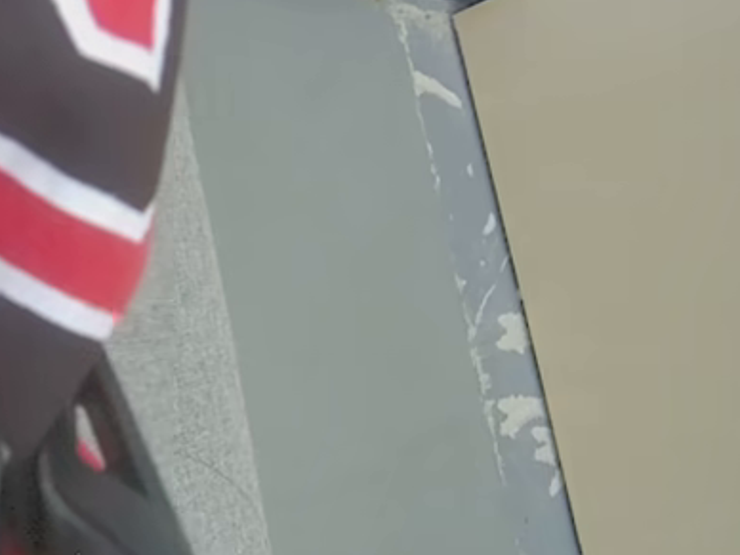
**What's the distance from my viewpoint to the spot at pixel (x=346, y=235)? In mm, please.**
856 mm

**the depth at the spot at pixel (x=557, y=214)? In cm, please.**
103.8 cm

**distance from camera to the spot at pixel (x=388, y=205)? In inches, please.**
36.1 in

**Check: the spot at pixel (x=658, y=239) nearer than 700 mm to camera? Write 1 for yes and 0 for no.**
0

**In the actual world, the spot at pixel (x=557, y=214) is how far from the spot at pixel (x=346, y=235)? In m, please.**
0.269 m

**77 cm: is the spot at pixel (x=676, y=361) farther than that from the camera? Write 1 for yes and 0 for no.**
1

